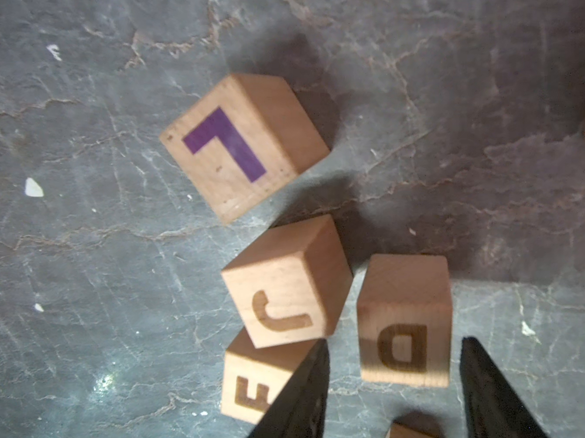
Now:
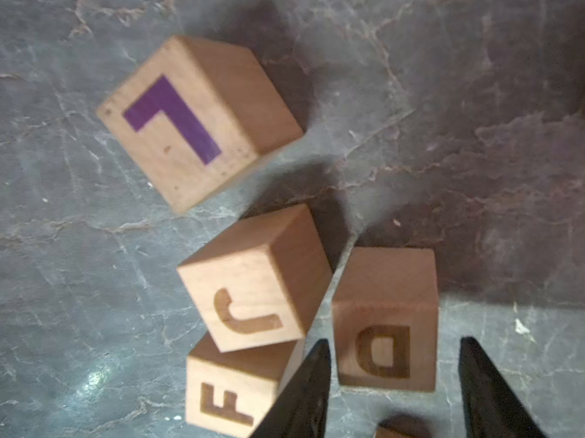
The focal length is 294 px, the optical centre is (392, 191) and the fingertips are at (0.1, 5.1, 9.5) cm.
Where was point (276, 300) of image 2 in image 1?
[308, 301]
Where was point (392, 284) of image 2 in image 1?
[410, 288]
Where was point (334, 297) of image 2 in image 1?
[359, 299]
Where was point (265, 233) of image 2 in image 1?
[298, 241]
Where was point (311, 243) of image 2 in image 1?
[335, 250]
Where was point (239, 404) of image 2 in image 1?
[270, 396]
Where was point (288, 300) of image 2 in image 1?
[318, 301]
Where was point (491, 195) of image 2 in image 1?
[499, 207]
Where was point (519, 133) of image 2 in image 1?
[524, 151]
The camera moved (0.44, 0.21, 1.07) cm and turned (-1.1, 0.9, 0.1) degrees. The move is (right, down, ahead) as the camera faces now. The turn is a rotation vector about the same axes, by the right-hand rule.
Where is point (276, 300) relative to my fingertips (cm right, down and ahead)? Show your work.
Match in image 1: (308, 301)
Lens distortion: small
With the camera's turn undone = (308, 301) rotated by (1.1, -0.9, -0.1) degrees = (304, 295)
Disparity in x = 304 - 276 = 28 px
Pixels from centre = 304 - 392 = -88 px
Depth = (focal length * move right - pixels from centre * move ahead) / disparity = (294 * 0.44 - (-88) * 1.07) / 28 = (129.36 - (-94.16)) / 28 = 223.52 / 28 = 8.0 cm
Right of the camera ~ -3.1 cm
Down from the camera ~ 2.8 cm
From the fingertips = (right, down, depth) - fingertips = (-3.1, 2.8, 8.0) - (0.1, 5.1, 9.5) = (-3.2, -2.3, -1.5) cm
Between the fingers? no
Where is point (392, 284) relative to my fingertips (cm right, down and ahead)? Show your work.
Match in image 1: (410, 288)
Lens distortion: small
With the camera's turn undone = (410, 288) rotated by (1.1, -0.9, -0.1) degrees = (405, 282)
Disparity in x = 405 - 392 = 13 px
Pixels from centre = 405 - 392 = 13 px
Depth = (focal length * move right - pixels from centre * move ahead) / disparity = (294 * 0.44 - 13 * 1.07) / 13 = (129.36 - 13.91) / 13 = 115.45 / 13 = 8.9 cm
Right of the camera ~ 0.0 cm
Down from the camera ~ 2.6 cm
From the fingertips = (right, down, depth) - fingertips = (0.0, 2.6, 8.9) - (0.1, 5.1, 9.5) = (-0.1, -2.5, -0.6) cm
Between the fingers? no
